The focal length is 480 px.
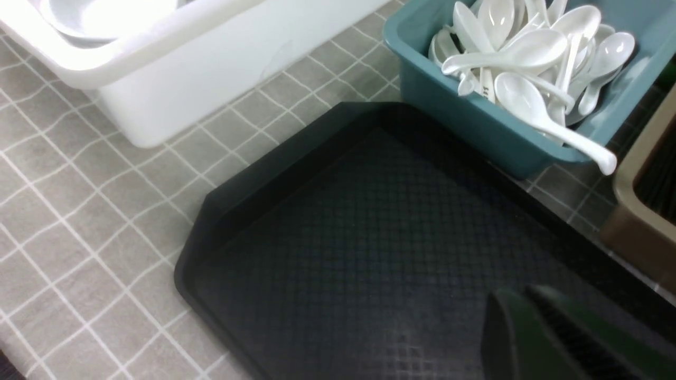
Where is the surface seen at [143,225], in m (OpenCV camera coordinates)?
(-0.182, 0.024, 0.429)

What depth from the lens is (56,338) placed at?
14.71 inches

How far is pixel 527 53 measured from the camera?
0.503m

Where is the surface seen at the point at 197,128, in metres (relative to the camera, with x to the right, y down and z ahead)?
(-0.153, -0.072, 0.490)

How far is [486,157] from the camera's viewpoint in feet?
1.642

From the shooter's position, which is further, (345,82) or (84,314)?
(345,82)

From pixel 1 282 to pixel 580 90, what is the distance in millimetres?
572

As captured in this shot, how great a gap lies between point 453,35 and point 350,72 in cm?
12.1

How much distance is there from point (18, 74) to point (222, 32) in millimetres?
246

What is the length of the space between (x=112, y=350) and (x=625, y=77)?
0.567 m

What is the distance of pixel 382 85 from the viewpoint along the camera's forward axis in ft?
1.809

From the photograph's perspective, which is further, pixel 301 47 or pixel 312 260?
pixel 301 47

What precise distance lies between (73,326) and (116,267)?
0.055 metres

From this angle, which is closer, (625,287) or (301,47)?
(625,287)

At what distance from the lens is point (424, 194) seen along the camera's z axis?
0.477 m

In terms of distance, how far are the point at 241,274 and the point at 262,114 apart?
183mm

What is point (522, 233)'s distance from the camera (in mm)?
466

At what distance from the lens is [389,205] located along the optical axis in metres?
0.466

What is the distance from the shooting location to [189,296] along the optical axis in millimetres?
394

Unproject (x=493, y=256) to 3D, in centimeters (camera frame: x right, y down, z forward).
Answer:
(13.7, 5.4, 44.9)

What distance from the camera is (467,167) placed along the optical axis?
499mm
